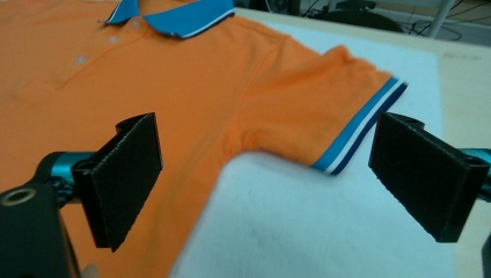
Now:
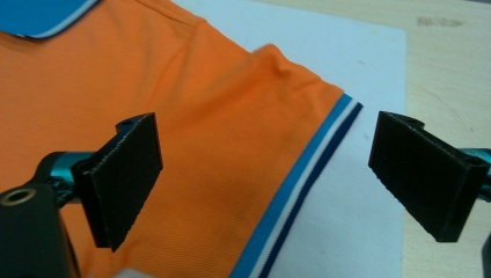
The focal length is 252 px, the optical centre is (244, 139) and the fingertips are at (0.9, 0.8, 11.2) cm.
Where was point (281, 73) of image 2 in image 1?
[348, 61]
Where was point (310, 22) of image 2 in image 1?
[364, 44]
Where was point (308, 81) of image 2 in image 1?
[368, 66]
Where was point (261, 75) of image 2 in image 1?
[331, 63]
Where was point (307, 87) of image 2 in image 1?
[366, 70]
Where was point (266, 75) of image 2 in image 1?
[336, 63]
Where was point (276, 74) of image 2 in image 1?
[344, 62]
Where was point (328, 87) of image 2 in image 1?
[381, 72]
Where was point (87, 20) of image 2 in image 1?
[209, 32]
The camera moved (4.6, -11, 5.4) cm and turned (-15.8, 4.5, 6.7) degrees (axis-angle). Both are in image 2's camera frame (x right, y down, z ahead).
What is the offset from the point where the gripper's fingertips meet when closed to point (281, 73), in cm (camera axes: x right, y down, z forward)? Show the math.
In image 1: (348, 61)
Lens distortion: small
With the camera's turn undone = (348, 61) rotated by (15.8, -4.5, -6.7) degrees = (323, -33)
Disparity in y = -33 - 73 = -106 px
Pixels from centre = -33 - 139 = -172 px
Depth = (focal length × move down - pixels from centre × move ahead) / disparity = (252 × (-11) - (-172) × 5.4) / (-106) = (-2772 - (-928.8)) / (-106) = -1843.2 / (-106) = 17.4 cm
Right of the camera = (x - centre x) × depth / focal length = (281 - 244) × 17.4 / 252 = 2.6 cm
Down from the camera = (y - centre y) × depth / focal length = (73 - 139) × 17.4 / 252 = -4.6 cm
From the fingertips = (right, down, depth) - fingertips = (2.6, -4.6, 17.4) - (0.9, 0.8, 11.2) = (1.7, -5.4, 6.2) cm
Between the fingers? no
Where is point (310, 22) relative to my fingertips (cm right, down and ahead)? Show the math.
In image 1: (364, 44)
Lens distortion: small
With the camera's turn undone = (364, 44) rotated by (15.8, -4.5, -6.7) degrees = (341, -57)
Disparity in y = -57 - 22 = -79 px
Pixels from centre = -57 - 139 = -196 px
Depth = (focal length × move down - pixels from centre × move ahead) / disparity = (252 × (-11) - (-196) × 5.4) / (-79) = (-2772 - (-1058.4)) / (-79) = -1713.6 / (-79) = 21.7 cm
Right of the camera = (x - centre x) × depth / focal length = (310 - 244) × 21.7 / 252 = 5.7 cm
Down from the camera = (y - centre y) × depth / focal length = (22 - 139) × 21.7 / 252 = -10.1 cm
From the fingertips = (right, down, depth) - fingertips = (5.7, -10.1, 21.7) - (0.9, 0.8, 11.2) = (4.8, -10.9, 10.5) cm
Between the fingers? no
